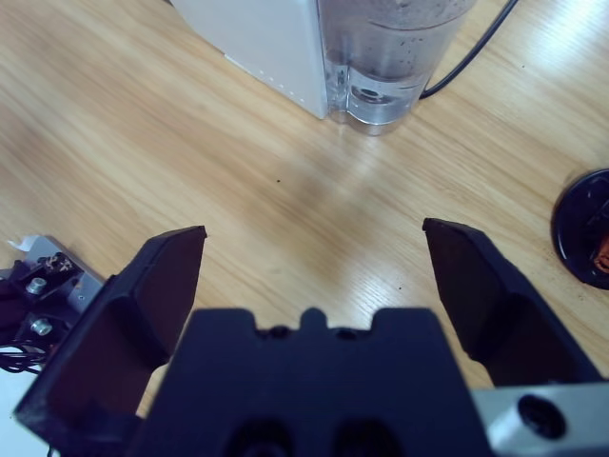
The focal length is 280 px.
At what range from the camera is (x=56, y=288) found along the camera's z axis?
280 millimetres

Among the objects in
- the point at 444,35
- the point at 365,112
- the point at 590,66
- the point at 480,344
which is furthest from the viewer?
the point at 590,66

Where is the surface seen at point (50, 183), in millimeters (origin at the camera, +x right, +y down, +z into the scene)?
(-295, -66, 313)

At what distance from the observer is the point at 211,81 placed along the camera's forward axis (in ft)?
0.967

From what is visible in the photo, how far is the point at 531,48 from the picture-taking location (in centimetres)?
26.3

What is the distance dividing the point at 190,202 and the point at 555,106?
36.9 cm

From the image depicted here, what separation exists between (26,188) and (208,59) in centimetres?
25.8

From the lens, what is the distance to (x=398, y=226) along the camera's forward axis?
27.5cm

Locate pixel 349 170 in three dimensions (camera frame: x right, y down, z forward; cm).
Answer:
(3.7, -7.0, 28.0)

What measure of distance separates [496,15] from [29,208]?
0.537 m

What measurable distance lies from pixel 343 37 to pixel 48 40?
386 millimetres

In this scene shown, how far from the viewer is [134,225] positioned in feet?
0.991

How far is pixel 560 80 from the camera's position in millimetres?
260

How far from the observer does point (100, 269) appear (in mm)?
306

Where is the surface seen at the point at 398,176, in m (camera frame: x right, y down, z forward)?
(0.084, -0.064, 0.276)

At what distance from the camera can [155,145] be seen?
30.0cm

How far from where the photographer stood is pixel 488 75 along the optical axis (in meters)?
0.267

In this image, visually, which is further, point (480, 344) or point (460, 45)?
point (460, 45)

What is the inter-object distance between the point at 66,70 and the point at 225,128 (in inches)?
8.16

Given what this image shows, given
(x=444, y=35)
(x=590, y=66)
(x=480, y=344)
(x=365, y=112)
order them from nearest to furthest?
1. (x=480, y=344)
2. (x=444, y=35)
3. (x=365, y=112)
4. (x=590, y=66)

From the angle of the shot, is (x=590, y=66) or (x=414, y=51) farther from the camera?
(x=590, y=66)

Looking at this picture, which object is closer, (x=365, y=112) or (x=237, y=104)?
(x=365, y=112)

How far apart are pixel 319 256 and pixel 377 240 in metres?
0.059
